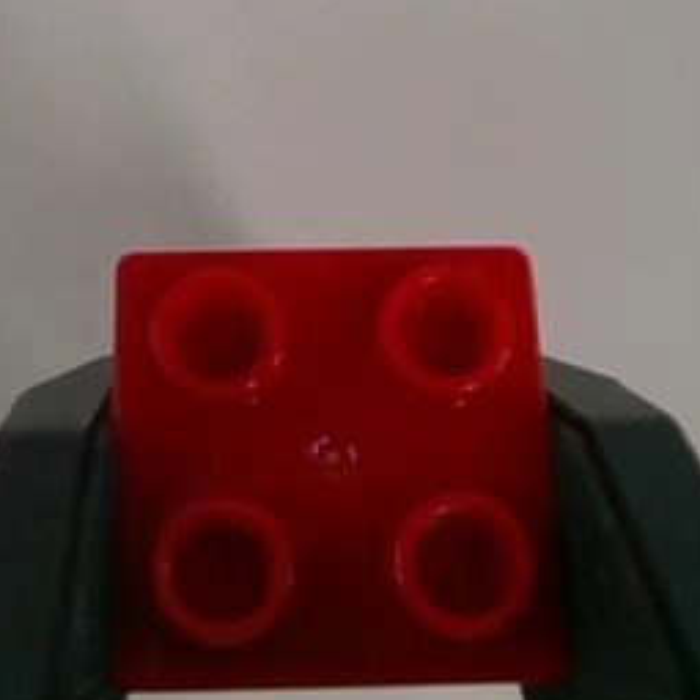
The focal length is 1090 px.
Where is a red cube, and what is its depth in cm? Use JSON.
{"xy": [339, 503], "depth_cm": 7.6}
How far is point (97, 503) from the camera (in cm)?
7.1
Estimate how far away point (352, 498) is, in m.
0.08
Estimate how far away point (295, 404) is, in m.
0.08
